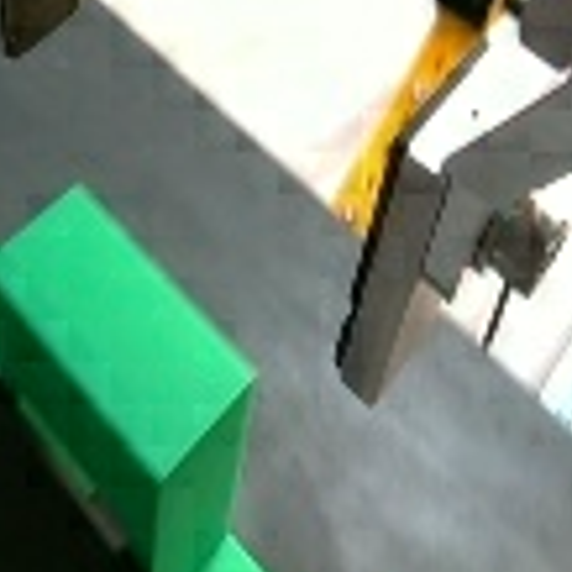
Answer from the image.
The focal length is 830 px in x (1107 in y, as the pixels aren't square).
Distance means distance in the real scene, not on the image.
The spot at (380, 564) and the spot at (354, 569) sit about 15 millimetres from each other.
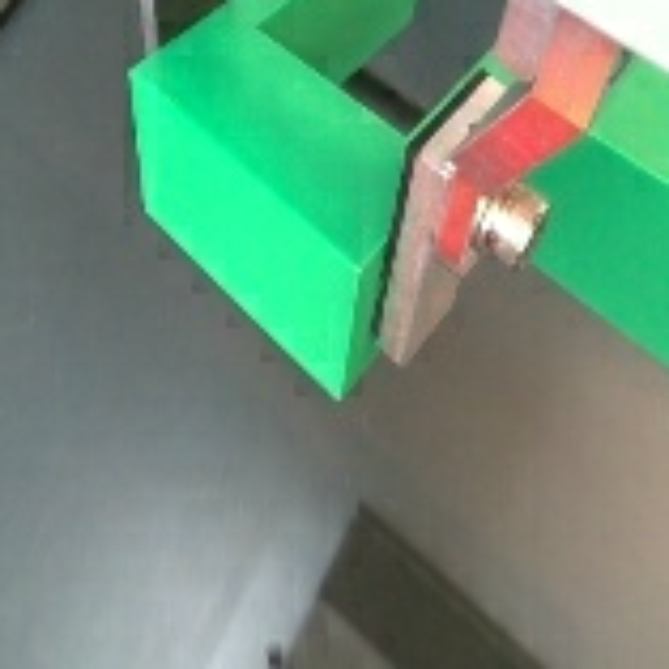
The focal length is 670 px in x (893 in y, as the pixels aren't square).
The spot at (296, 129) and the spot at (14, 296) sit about 227 millimetres from each other.
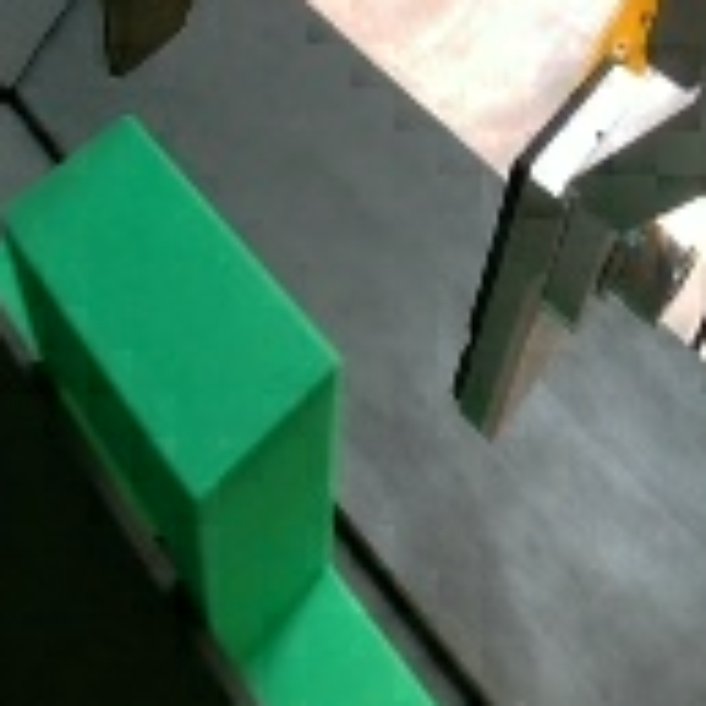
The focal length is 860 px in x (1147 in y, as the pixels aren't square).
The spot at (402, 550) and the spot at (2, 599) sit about 240 millimetres from each other.
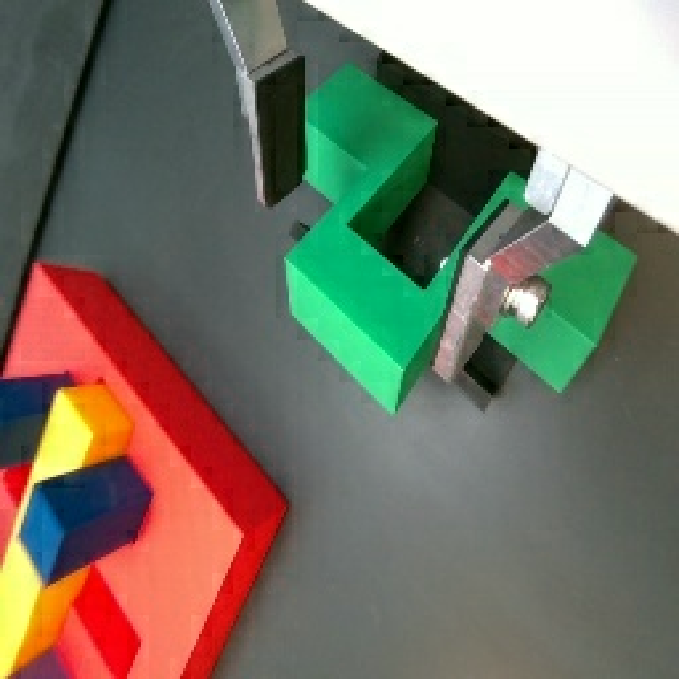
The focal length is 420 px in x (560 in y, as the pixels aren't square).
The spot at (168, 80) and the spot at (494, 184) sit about 263 millimetres from each other.
